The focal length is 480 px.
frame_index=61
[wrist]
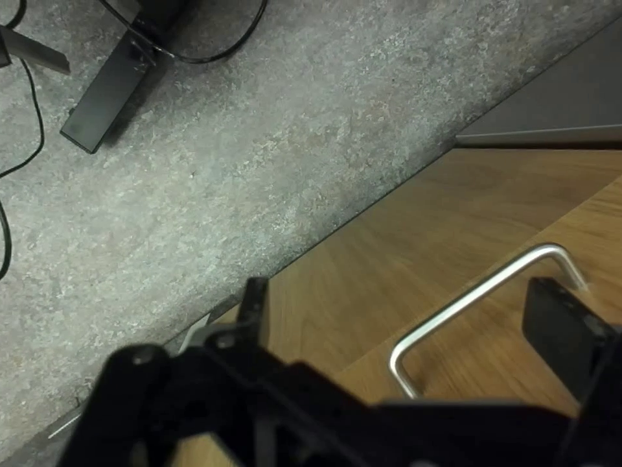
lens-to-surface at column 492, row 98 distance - 99.9 cm
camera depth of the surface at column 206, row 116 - 95.6 cm
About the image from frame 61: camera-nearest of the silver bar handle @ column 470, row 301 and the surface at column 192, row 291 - The silver bar handle @ column 470, row 301
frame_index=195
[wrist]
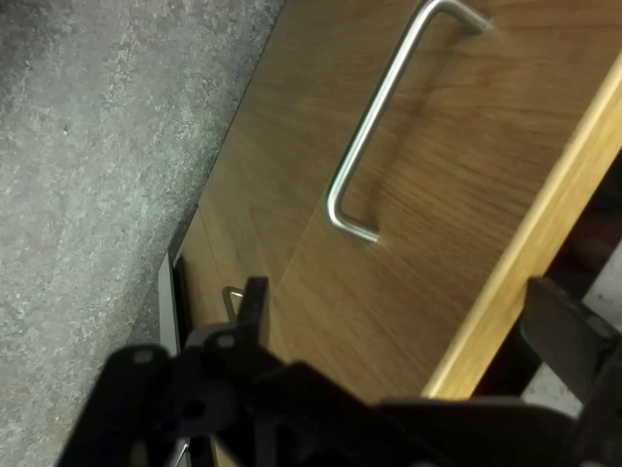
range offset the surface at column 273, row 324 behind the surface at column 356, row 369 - 8.6 cm
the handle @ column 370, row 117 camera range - 20.1 cm
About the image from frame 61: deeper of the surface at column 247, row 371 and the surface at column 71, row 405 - The surface at column 71, row 405
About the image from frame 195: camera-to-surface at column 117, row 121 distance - 87.4 cm
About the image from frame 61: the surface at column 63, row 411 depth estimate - 103.3 cm
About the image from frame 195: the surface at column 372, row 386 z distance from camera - 18.5 cm
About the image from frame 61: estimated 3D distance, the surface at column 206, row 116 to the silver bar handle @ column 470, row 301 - 81.8 cm
